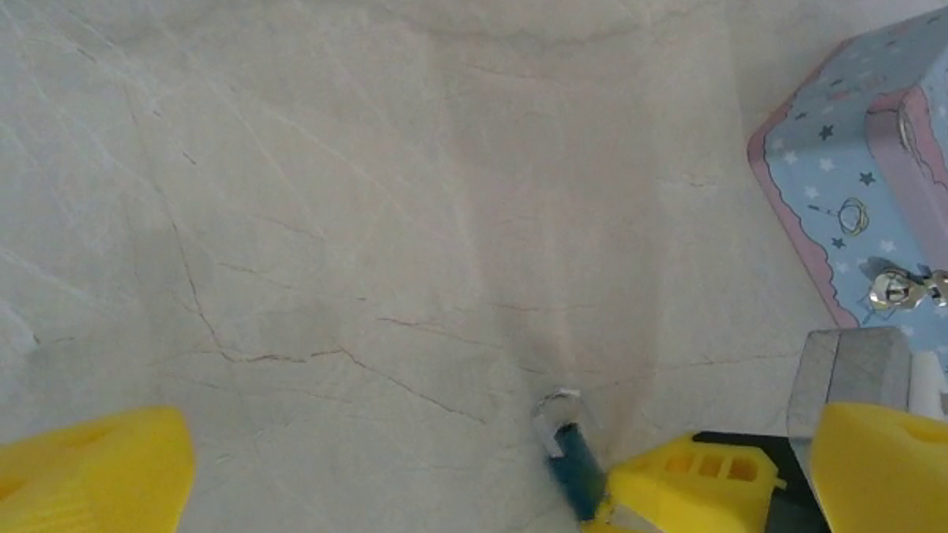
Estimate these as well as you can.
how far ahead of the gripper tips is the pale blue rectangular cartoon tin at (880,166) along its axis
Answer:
0.161m.
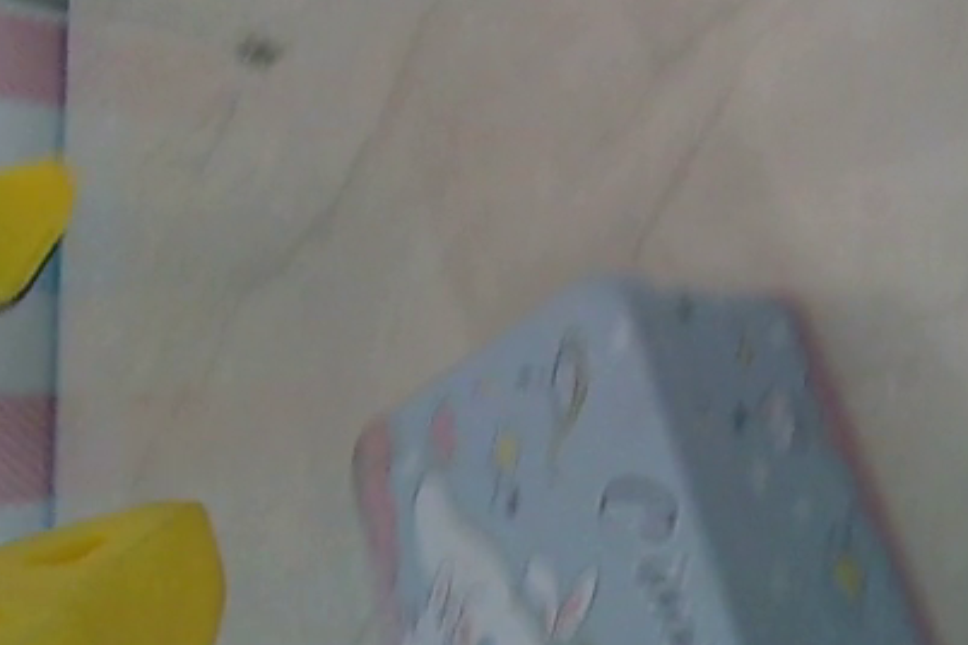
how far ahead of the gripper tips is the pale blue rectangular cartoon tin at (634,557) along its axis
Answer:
0.082m.
